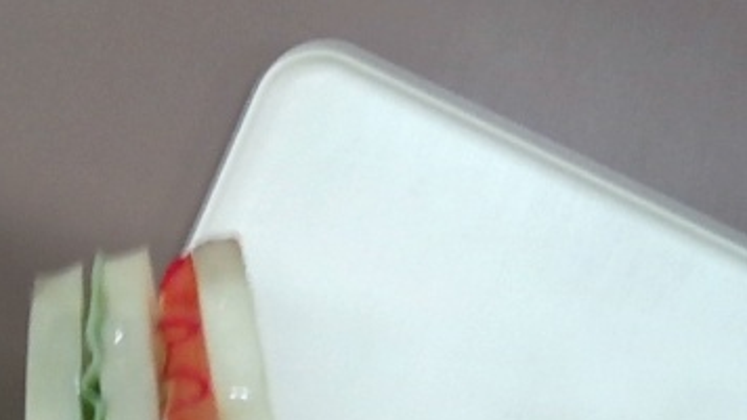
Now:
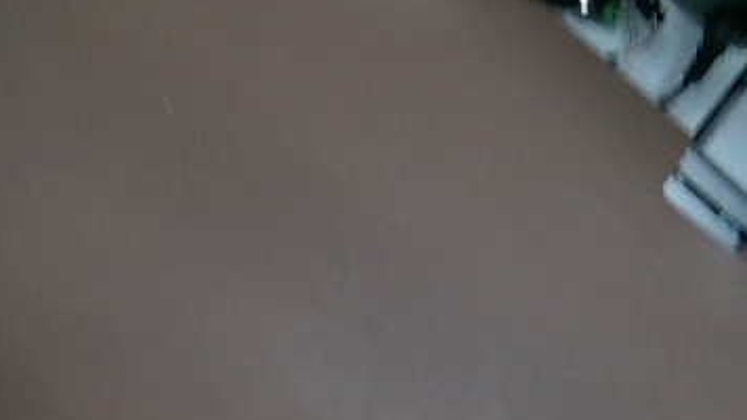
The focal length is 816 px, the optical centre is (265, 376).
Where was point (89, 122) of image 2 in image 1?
out of view
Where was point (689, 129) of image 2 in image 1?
out of view
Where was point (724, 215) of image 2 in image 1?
out of view
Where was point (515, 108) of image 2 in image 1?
out of view
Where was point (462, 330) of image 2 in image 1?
out of view
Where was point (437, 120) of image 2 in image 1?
out of view
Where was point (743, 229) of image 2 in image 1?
out of view
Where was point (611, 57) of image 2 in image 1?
out of view
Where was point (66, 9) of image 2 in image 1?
out of view
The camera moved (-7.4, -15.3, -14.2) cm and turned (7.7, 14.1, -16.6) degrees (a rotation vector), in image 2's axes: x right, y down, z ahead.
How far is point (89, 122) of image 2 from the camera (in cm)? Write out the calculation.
Same point in image 1: out of view, so can't triangulate
Depth ≈ 51.6 cm
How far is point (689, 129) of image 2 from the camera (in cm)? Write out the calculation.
Same point in image 1: out of view, so can't triangulate
Depth ≈ 56.0 cm
